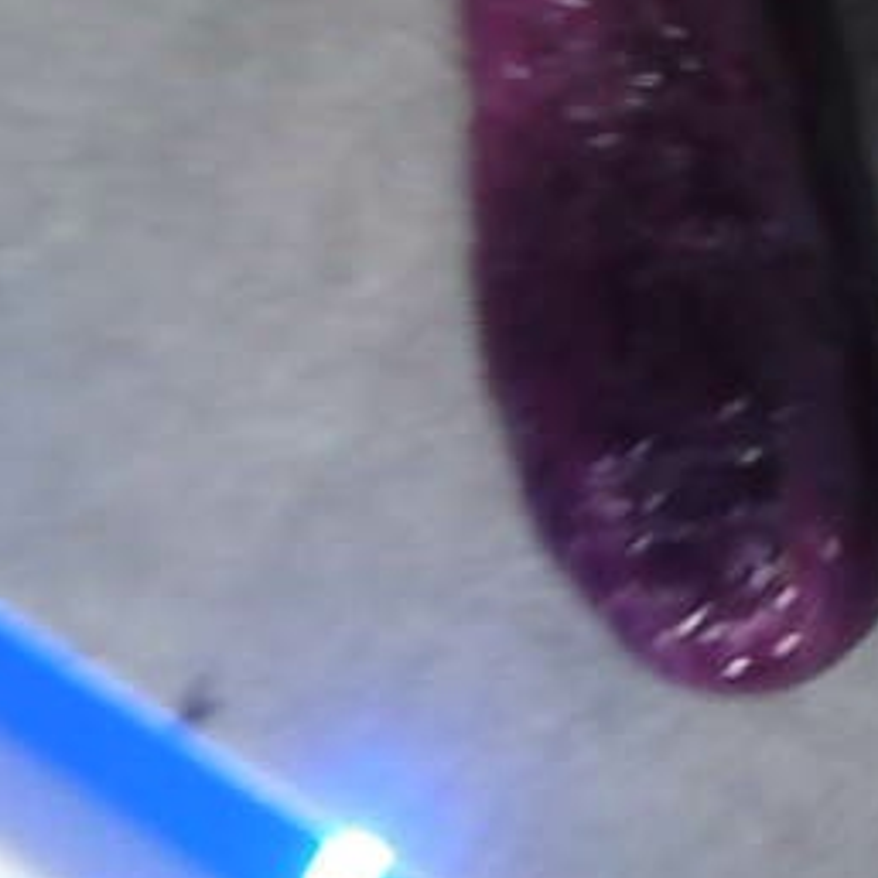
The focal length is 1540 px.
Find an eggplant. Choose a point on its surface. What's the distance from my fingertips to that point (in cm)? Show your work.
Where the fingertips would meet: pixel (514, 617), depth ≈ 13.4 cm
Eggplant: pixel (661, 155), depth ≈ 15.3 cm
Ahead = object depth - fingertip depth = 15.3 - 13.4 = 1.9 cm
Right of the fingertips ≈ 1.5 cm
Down from the fingertips ≈ -4.2 cm
Distance = sqrt(ahead^2 + right^2 + down^2) = sqrt(1.9^2 + 1.5^2 + (-4.2)^2) = 4.8 cm
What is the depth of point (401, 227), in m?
0.198
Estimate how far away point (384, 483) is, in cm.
20.4
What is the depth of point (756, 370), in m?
0.151
